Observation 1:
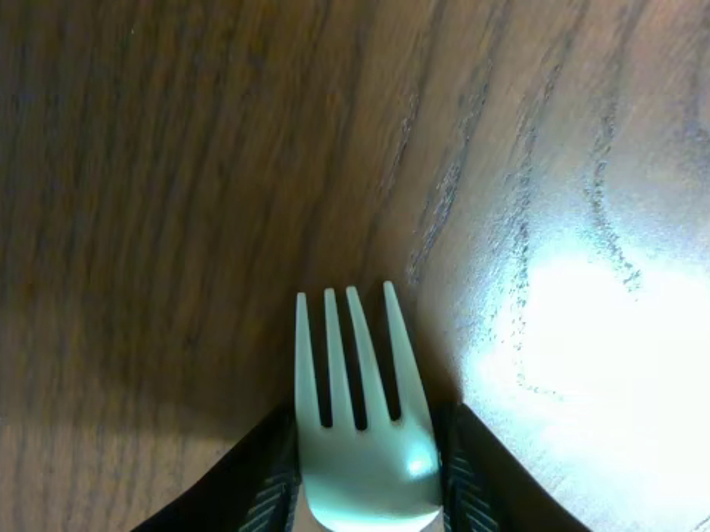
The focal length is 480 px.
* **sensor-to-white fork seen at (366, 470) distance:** 8.2 centimeters.
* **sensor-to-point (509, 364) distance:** 8.6 centimeters.
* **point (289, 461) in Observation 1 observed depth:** 8.2 centimeters.
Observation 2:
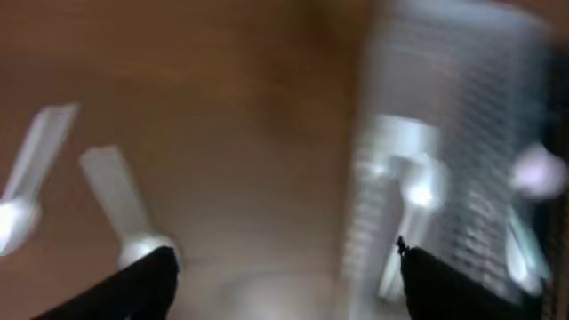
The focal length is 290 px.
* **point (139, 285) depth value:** 7.3 centimeters.
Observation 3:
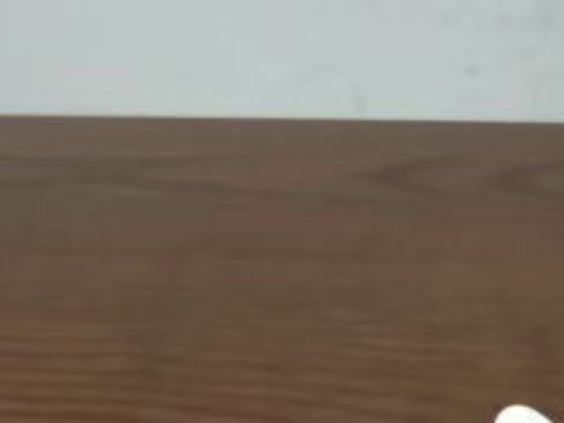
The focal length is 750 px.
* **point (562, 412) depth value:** 31.7 centimeters.
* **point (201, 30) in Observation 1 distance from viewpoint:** 6.8 centimeters.
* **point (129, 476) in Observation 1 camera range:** 10.1 centimeters.
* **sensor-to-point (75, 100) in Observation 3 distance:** 66.1 centimeters.
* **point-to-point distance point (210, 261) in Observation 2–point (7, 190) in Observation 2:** 22.8 centimeters.
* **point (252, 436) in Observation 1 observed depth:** 8.1 centimeters.
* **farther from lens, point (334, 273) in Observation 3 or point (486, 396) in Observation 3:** Point (334, 273) in Observation 3.
